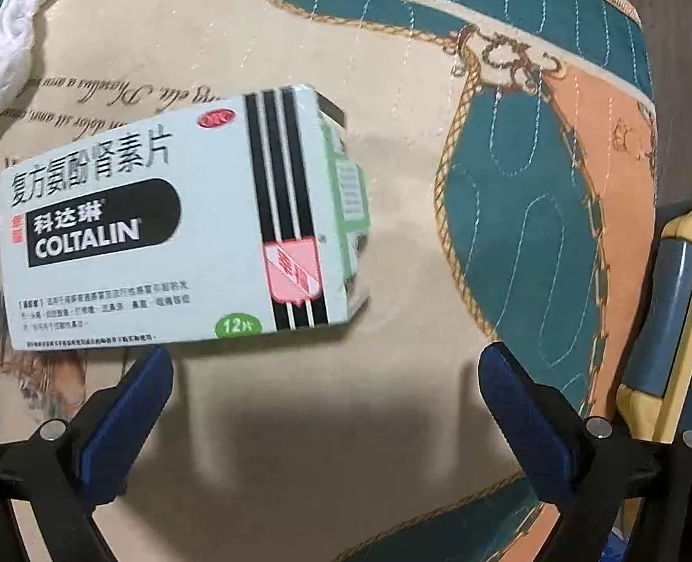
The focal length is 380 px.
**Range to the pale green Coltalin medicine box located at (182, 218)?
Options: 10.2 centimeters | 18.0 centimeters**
10.2 centimeters

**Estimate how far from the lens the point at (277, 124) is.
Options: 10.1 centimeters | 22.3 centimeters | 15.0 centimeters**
10.1 centimeters

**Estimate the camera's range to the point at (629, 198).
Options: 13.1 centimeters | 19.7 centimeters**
13.1 centimeters

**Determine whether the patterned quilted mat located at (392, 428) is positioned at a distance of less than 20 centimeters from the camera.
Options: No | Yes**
Yes

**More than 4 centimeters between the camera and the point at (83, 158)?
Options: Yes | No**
Yes

